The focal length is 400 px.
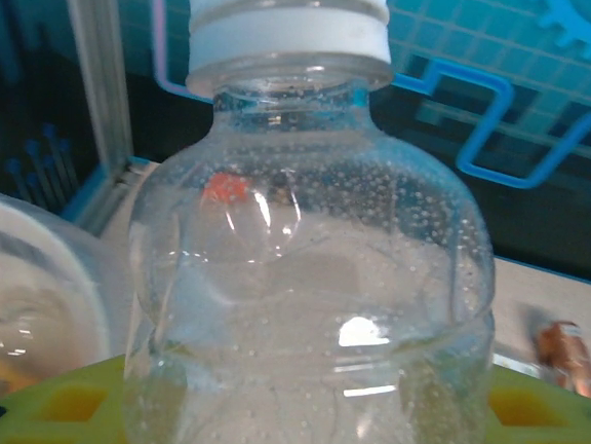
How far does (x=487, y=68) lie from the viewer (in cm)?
50.4

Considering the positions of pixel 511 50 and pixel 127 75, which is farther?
pixel 127 75

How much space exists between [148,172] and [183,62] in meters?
0.206

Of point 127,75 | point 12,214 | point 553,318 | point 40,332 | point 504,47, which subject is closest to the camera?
point 12,214

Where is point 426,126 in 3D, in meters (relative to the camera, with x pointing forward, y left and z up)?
(0.578, -0.189, 0.137)

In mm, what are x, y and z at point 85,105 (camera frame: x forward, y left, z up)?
(582, 311, 173)

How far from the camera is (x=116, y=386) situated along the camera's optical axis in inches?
2.72

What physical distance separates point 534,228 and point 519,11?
1.215ft

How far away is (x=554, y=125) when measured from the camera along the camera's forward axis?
54.4cm

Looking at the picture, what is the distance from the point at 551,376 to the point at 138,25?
0.750 meters

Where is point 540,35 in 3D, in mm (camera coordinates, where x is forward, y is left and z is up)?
(468, -287, 219)

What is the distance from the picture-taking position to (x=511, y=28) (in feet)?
1.533

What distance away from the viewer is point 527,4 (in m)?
0.447

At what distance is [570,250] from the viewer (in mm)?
702

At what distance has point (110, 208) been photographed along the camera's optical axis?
2.021 feet

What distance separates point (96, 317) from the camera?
0.670ft

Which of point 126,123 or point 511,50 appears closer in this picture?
point 511,50

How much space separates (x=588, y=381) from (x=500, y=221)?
26.3 cm

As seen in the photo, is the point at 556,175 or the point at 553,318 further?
the point at 553,318

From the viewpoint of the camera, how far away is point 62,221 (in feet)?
0.856

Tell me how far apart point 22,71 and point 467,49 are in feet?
1.719

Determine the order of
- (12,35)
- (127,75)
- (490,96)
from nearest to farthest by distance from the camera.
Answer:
(12,35) → (490,96) → (127,75)

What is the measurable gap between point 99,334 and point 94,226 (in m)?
0.438
